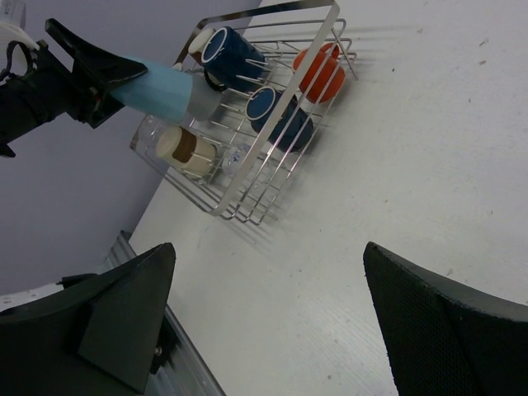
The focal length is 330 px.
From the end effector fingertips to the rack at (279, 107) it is 26.2 cm.
